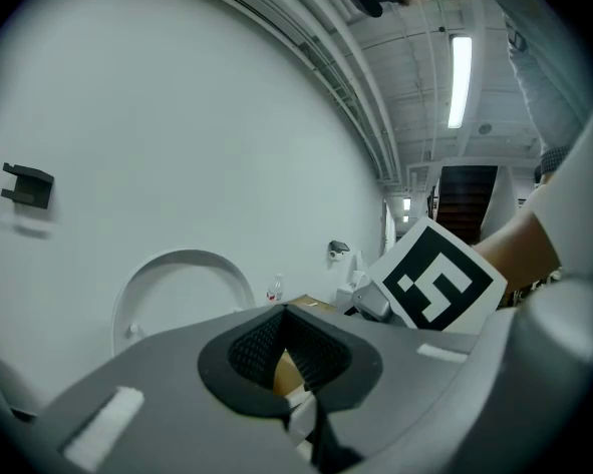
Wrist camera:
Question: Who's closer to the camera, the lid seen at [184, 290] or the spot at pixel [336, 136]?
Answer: lid seen at [184, 290]

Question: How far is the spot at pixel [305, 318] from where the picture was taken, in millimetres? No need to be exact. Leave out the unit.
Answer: 89

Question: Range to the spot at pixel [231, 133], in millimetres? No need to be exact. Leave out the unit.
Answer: 561

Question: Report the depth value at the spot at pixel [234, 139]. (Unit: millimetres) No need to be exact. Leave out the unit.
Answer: 576

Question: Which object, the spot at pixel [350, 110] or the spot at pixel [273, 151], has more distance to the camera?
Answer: spot at pixel [350, 110]

